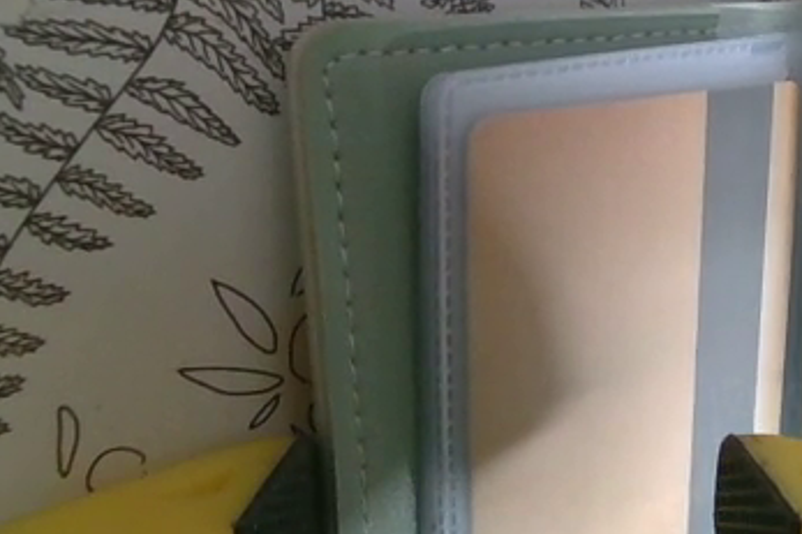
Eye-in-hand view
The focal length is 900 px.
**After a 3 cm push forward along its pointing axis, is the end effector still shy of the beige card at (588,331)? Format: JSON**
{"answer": false}

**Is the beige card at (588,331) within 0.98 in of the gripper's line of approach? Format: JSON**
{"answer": true}

